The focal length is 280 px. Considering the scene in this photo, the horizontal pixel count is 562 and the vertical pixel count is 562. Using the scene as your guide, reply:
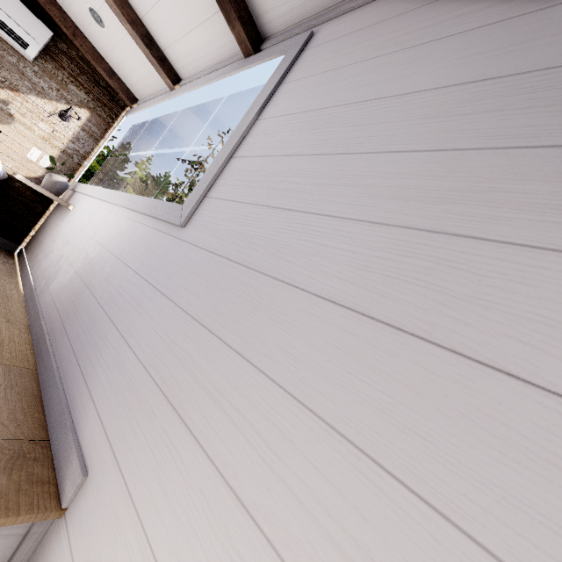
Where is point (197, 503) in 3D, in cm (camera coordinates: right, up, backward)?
(-18, -47, -60)

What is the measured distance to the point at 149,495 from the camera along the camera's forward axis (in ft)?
2.22

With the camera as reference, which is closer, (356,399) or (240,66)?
(356,399)

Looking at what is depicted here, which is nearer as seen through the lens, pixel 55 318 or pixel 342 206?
pixel 342 206

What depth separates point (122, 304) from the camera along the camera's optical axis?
1.21 meters

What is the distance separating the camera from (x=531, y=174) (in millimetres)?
528

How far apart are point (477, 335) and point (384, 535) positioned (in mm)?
336

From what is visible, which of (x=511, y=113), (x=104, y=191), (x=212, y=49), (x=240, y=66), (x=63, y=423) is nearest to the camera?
(x=511, y=113)

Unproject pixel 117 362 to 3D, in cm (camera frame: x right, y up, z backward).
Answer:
(-60, -30, -102)

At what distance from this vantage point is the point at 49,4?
2.61 meters

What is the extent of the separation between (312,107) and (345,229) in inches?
25.5

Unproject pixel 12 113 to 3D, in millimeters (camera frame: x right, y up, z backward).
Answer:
(-2685, 1674, -2812)

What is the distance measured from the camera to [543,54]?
0.63 meters

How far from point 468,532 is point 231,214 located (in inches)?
39.0

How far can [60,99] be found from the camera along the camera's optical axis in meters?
3.02

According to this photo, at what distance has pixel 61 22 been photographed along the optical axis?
2.69m

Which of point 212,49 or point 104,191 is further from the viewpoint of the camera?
point 104,191

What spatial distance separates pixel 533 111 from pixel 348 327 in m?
0.59

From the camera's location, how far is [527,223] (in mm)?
495

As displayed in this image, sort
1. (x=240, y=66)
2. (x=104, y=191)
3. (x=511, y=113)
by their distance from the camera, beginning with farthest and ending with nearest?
(x=104, y=191)
(x=240, y=66)
(x=511, y=113)

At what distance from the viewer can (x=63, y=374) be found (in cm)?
121

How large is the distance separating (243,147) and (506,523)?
4.40ft

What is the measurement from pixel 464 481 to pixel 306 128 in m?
1.07
